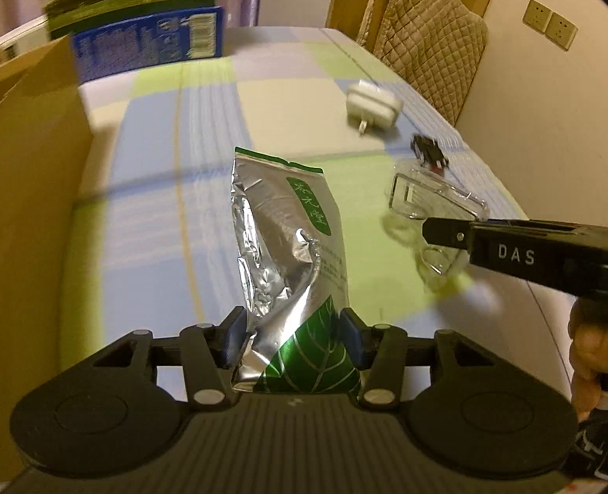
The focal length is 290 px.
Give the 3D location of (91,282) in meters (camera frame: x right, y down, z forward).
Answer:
(-0.155, 0.027, 0.171)

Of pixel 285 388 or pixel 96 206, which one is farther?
pixel 96 206

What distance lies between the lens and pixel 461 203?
179mm

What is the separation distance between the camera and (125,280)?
7.03 inches

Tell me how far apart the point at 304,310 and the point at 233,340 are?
34 millimetres

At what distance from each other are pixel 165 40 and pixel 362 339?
0.46m

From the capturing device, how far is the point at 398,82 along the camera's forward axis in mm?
422

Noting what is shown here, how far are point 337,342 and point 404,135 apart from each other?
29.5 centimetres

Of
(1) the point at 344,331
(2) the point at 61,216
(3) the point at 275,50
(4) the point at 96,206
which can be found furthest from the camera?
(3) the point at 275,50

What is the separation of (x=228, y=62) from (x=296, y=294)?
0.40 metres

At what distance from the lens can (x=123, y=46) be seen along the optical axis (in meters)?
0.29

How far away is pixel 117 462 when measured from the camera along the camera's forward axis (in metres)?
0.03

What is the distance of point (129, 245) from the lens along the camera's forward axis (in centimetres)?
19.3

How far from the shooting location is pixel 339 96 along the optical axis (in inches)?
14.01

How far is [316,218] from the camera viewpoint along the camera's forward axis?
156mm

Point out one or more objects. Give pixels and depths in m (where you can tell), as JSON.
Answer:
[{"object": "brown cardboard box", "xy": [33, 199]}, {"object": "table", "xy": [209, 160], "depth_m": 0.252}]

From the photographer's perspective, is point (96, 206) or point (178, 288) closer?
point (178, 288)

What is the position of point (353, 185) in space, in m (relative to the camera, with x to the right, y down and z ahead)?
(0.046, -0.057, 0.264)
